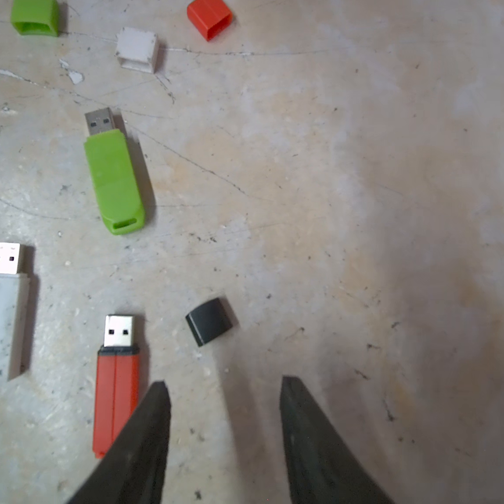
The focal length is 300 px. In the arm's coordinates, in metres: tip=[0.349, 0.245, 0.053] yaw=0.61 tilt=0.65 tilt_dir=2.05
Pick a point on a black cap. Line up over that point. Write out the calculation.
Black cap: at (209, 320)
Going straight down, the gripper lands at: (215, 373)
Offset right in the picture: about -0.003 m
Offset up in the picture: about 0.022 m
Picture right, in the arm's axes = (cos(yaw), sin(yaw)) = (cos(0.61), sin(0.61)) = (0.820, 0.573)
Picture up, in the arm's axes = (-sin(yaw), cos(yaw)) = (-0.573, 0.820)
Move = offset right * picture right + offset up * picture up = -0.003 * (0.820, 0.573) + 0.022 * (-0.573, 0.820) = (-0.015, 0.016) m
New position = tip + move = (0.349, 0.245) + (-0.015, 0.016) = (0.334, 0.261) m
Length of the move = sqrt((-0.015)^2 + 0.016^2) = 0.022 m
Lined up before the move (within 0.02 m)? 0.022 >= 0.02, so no
